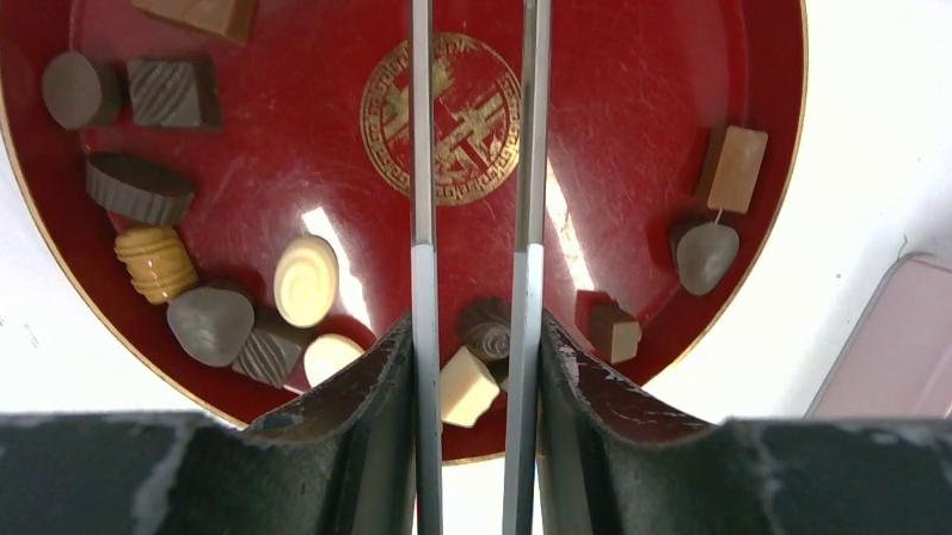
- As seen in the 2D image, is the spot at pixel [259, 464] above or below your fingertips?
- In the 2D image, the spot at pixel [259, 464] is below the fingertips.
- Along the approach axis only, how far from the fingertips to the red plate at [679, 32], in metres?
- The red plate at [679, 32]: 0.134 m.
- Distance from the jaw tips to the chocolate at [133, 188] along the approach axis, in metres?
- 0.053 m more.
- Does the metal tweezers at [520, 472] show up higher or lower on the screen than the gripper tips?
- In the image, the metal tweezers at [520, 472] appears lower than the gripper tips.
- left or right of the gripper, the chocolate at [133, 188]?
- I'd say left.
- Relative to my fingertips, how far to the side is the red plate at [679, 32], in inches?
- About 3.4 in to the right, I think.
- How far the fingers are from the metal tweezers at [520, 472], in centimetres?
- Roughly 4.9 cm.
